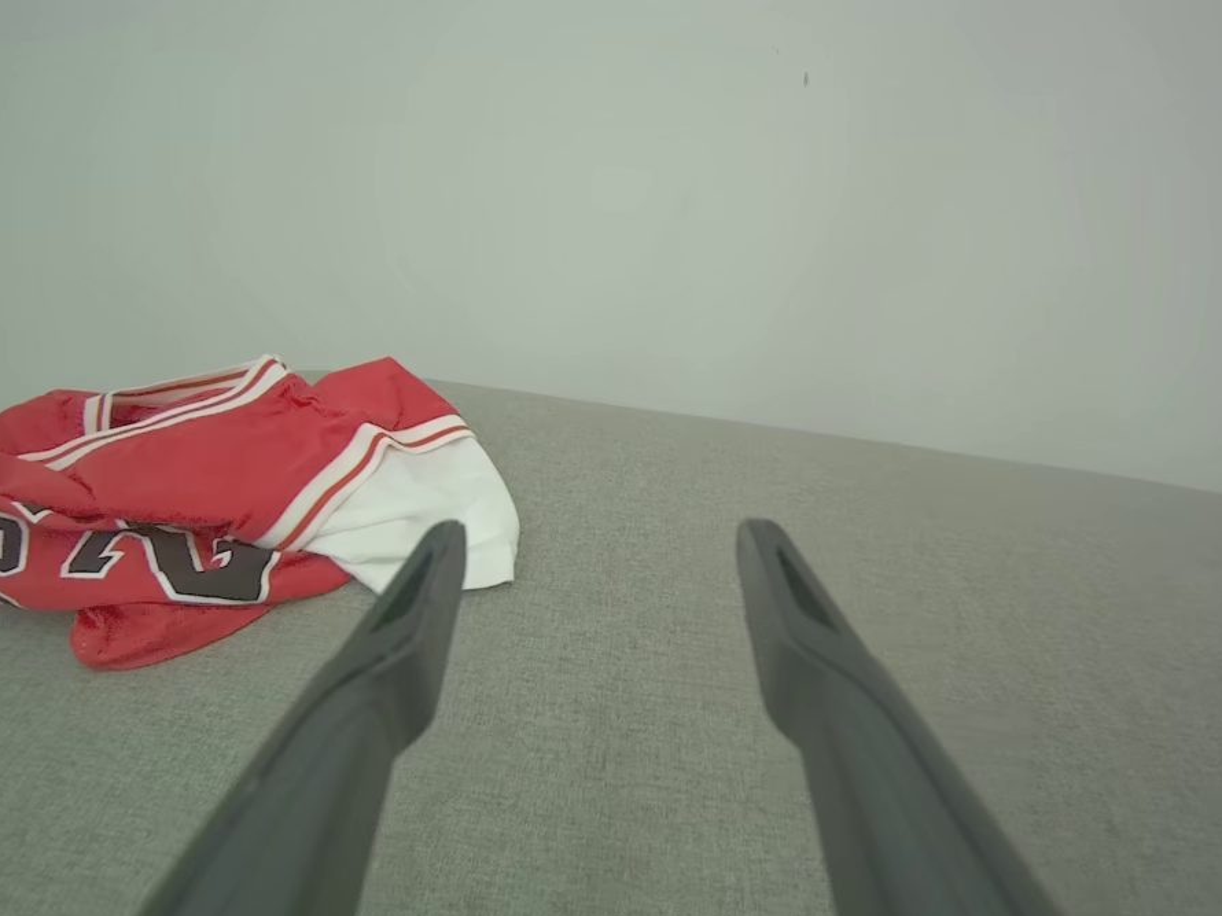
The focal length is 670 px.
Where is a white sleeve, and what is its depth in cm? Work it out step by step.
Position in the image: (435, 485)
Edge pixels: (330, 516), (516, 511)
Span in the image = sqrt((516 - 330)^2 + (516 - 511)^2) = 186 px
True span ≈ 8.5 cm
Distance = focal length * true span / span in the image = 670 * 8.5 / 186 = 30.6 cm
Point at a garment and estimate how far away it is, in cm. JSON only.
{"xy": [155, 506], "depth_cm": 25.8}
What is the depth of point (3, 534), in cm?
24.7
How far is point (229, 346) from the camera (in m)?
0.69
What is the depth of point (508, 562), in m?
0.29
